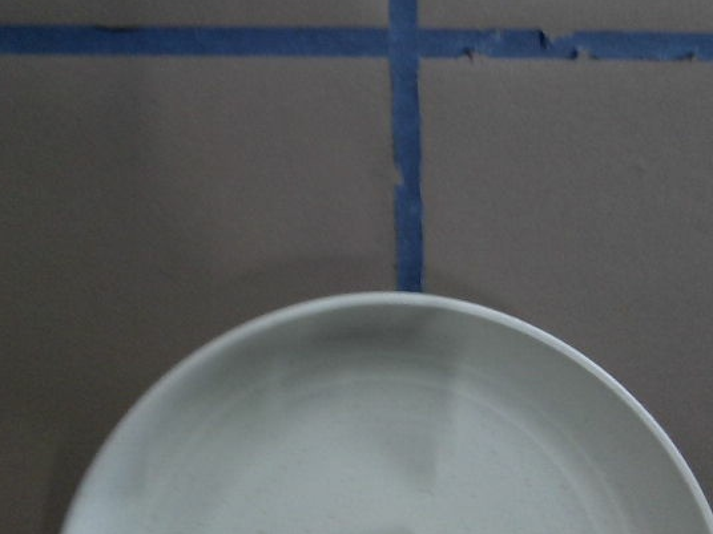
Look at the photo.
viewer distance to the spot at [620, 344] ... 8.8 inches
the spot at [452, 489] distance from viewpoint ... 8.3 inches
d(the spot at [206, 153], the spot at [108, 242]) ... 1.8 inches
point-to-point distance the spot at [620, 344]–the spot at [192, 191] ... 6.3 inches
